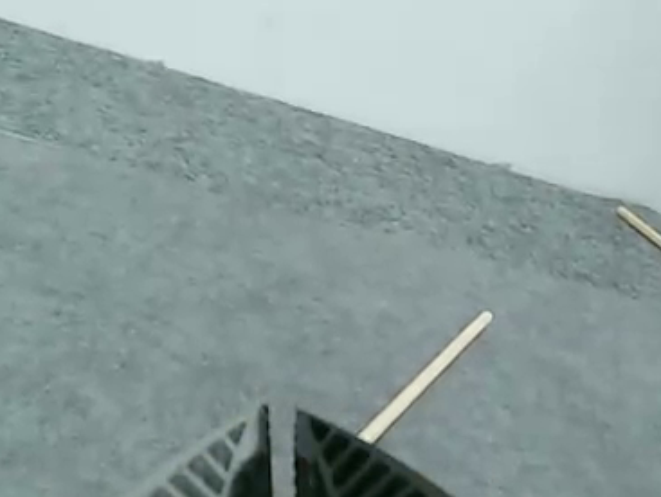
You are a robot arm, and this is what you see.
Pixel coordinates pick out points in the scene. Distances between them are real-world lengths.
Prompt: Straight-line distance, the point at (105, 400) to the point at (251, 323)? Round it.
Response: 5 centimetres.

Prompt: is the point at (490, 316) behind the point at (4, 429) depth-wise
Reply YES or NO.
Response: YES.

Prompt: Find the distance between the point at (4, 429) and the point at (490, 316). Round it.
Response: 17 centimetres.

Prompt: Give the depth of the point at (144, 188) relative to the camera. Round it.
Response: 27 centimetres.

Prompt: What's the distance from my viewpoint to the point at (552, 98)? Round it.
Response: 46 centimetres.

